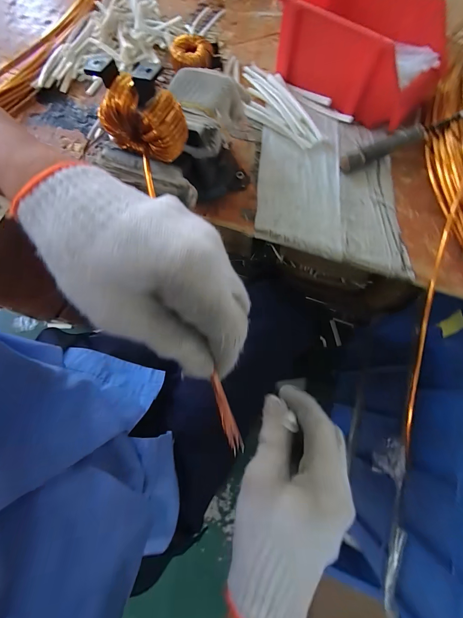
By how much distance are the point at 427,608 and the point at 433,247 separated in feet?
1.642

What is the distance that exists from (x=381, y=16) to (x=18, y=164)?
24.66 inches

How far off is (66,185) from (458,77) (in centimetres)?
67.0

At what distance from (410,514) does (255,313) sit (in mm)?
775

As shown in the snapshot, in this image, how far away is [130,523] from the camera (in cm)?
29.9

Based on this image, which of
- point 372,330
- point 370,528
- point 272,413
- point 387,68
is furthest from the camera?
point 372,330

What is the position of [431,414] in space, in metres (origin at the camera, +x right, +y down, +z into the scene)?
(0.373, 0.187, 0.525)

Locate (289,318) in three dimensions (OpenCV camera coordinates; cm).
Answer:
(24.5, 2.2, 113.4)

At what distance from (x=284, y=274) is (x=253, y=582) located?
0.915 m

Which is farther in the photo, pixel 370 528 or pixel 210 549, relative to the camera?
pixel 210 549

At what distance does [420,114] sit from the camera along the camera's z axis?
0.400m

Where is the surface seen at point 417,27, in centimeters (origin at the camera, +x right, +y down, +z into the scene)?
(34.0, -51.6, 41.6)

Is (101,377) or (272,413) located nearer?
(272,413)

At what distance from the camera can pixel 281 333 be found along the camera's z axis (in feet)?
3.825

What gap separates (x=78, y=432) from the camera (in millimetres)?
316

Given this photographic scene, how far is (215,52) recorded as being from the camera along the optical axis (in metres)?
0.430

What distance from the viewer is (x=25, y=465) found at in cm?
24.9

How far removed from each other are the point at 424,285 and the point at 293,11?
17.82 inches

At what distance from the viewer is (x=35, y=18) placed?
1.632 ft

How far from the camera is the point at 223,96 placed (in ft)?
0.948

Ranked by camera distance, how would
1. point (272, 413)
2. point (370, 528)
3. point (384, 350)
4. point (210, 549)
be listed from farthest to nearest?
point (210, 549), point (384, 350), point (370, 528), point (272, 413)

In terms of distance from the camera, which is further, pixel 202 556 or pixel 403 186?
pixel 202 556

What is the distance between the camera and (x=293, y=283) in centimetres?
105.1
